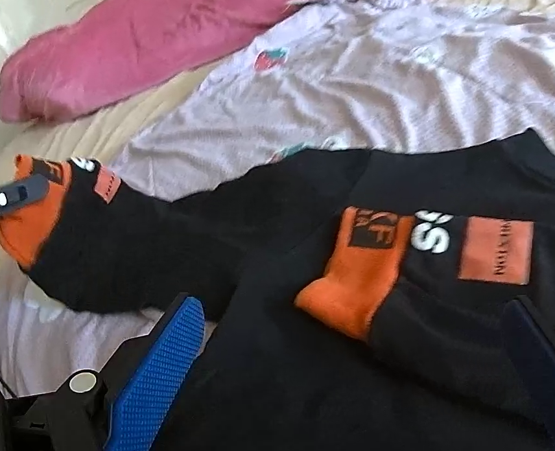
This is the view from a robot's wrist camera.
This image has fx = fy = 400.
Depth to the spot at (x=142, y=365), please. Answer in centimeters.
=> 8.8 cm.
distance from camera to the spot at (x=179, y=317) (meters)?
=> 0.109 m.
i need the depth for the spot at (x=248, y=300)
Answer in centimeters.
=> 23.9 cm.
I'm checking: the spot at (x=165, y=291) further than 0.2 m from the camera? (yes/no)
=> Yes.
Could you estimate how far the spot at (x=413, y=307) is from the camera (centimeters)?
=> 20.2 cm.
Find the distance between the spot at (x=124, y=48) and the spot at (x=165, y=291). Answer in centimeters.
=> 72.4 cm.
